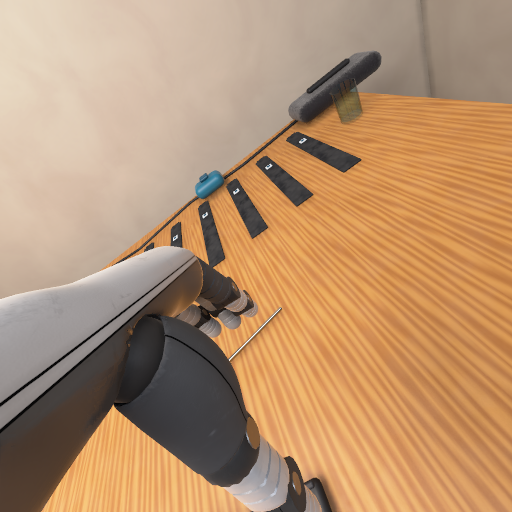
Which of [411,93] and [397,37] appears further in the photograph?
[411,93]

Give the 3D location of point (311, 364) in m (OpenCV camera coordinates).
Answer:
(0.104, 0.203, 0.472)

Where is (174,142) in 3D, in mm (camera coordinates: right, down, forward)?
(-459, -639, 1420)

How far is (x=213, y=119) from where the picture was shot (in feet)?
4.62

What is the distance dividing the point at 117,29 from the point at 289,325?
4.770 ft

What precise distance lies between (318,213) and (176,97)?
3.553ft

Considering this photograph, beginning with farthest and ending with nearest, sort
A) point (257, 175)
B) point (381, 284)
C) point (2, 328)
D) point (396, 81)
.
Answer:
point (396, 81)
point (257, 175)
point (381, 284)
point (2, 328)

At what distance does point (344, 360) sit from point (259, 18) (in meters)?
1.55

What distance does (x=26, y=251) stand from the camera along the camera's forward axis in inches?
60.57

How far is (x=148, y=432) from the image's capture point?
0.10m

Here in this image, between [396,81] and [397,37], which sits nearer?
[397,37]

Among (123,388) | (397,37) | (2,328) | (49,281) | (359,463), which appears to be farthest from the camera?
(49,281)

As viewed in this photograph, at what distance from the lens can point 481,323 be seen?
374mm

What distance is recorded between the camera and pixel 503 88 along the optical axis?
126.5 centimetres

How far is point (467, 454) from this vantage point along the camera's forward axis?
304 mm

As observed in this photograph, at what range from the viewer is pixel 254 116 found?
145.4cm

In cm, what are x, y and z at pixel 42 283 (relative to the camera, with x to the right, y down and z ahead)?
(-142.3, 18.3, 168.0)

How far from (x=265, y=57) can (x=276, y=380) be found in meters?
1.52

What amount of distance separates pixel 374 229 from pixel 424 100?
21.05 inches

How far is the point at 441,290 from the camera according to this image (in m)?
0.43

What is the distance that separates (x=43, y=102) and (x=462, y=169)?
1.67 metres

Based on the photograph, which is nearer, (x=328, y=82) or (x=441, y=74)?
(x=328, y=82)

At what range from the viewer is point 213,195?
1.25m
